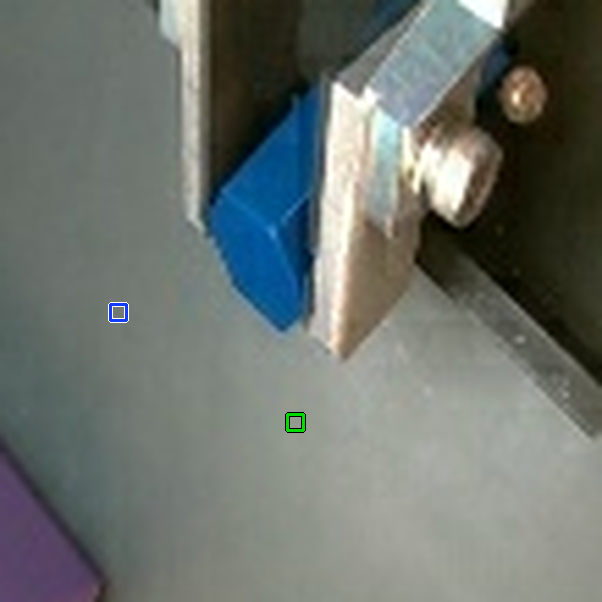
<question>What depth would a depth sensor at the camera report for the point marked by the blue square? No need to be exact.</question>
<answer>0.26 m.</answer>
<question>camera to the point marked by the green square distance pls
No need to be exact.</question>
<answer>0.24 m.</answer>
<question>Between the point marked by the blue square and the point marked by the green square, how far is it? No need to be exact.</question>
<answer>0.06 m.</answer>
